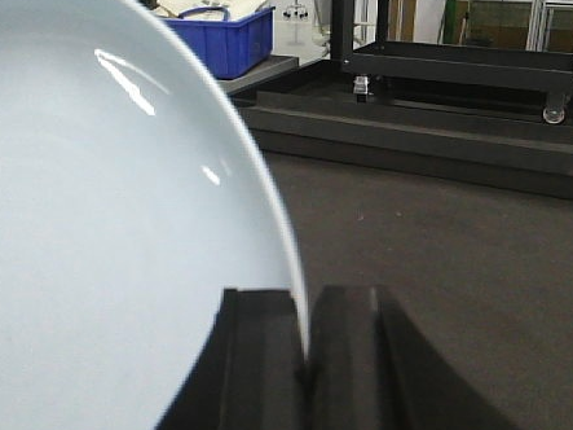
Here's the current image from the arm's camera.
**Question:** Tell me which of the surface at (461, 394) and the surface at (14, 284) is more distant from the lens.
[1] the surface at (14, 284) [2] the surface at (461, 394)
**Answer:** [1] the surface at (14, 284)

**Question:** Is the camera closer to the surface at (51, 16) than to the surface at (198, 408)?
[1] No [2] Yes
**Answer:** [1] No

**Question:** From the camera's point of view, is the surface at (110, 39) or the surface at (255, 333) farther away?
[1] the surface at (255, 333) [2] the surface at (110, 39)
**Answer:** [2] the surface at (110, 39)

